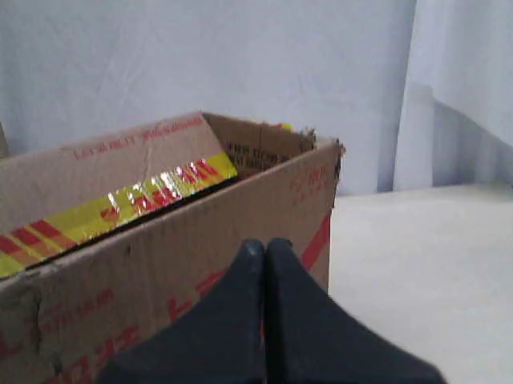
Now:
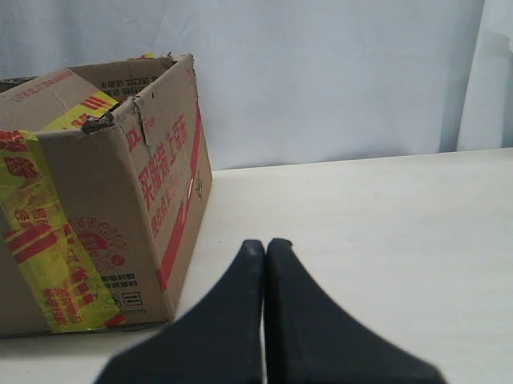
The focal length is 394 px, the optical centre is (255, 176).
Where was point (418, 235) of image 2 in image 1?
[359, 273]
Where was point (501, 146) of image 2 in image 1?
[432, 185]
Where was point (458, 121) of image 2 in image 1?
[392, 162]
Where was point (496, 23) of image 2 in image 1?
[420, 75]
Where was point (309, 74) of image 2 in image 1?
[253, 118]
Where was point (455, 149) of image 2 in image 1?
[392, 188]
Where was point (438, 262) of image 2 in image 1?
[379, 299]
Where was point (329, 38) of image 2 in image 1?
[271, 85]
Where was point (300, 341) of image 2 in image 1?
on the gripper
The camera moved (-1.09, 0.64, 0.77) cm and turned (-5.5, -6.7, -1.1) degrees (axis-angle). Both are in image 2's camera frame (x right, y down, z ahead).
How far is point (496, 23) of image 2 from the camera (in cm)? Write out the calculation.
Same point in image 1: (420, 75)
Lens distortion: small
Without the rotation = (420, 75) rotated by (5.5, 6.7, 1.1) degrees = (486, 30)
Parallax in x = 486 − 496 = -10 px
Pixels from centre = 486 − 255 = 231 px
Depth = (focal length × move right − pixels from centre × move ahead) ÷ parallax = (394 × (-1.09) − 231 × 0.77) ÷ (-10) = (-429.46 − 177.87) ÷ (-10) = -607.33 ÷ (-10) = 60.7 cm
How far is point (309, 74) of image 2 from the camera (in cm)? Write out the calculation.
Same point in image 1: (253, 118)
Lens distortion: small
Without the rotation = (253, 118) rotated by (5.5, 6.7, 1.1) degrees = (301, 79)
Parallax in x = 301 − 309 = -8 px, too small to triangulate
Depth ≈ 67.3 cm
